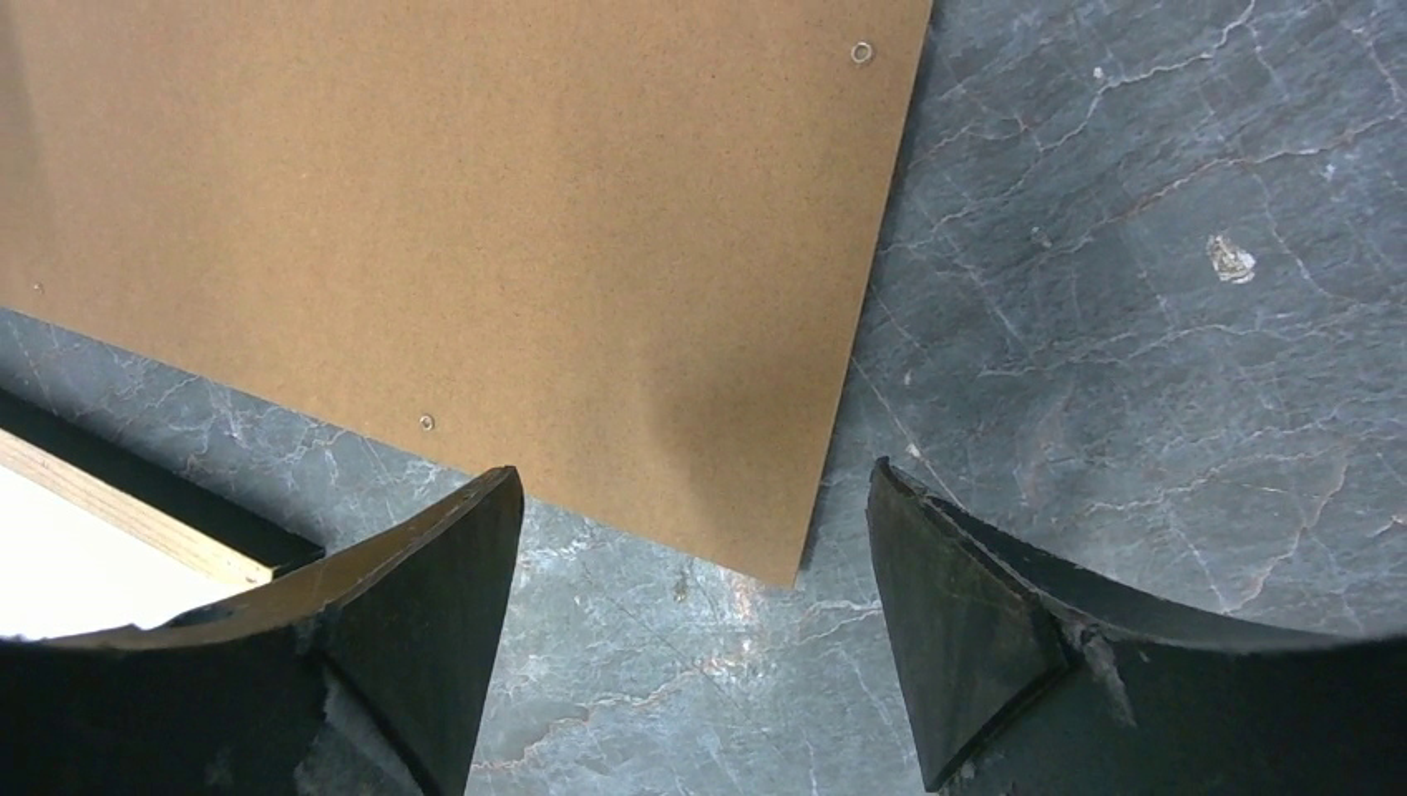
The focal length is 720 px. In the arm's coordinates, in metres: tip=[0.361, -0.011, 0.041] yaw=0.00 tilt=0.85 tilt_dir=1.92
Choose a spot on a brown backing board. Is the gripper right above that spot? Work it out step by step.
Brown backing board: pixel (495, 216)
Going straight down, the gripper lands at: (737, 456)
Offset right in the image ≈ -0.070 m
Offset up in the image ≈ 0.062 m
Image right, in the arm's axes = (cos(yaw), sin(yaw)) = (cos(0.00), sin(0.00)) = (1.000, 0.000)
Image up, in the arm's axes = (-sin(yaw), cos(yaw)) = (0.000, 1.000)
Move = offset right · image right + offset up · image up = -0.070 · (1.000, 0.000) + 0.062 · (0.000, 1.000) = (-0.070, 0.062) m
New position = tip + move = (0.361, -0.011) + (-0.070, 0.062) = (0.291, 0.051) m
Length of the move = √((-0.070)² + 0.062²) = 0.094 m
Lined up (within 0.02 m)? 0.094 ≥ 0.02, so no
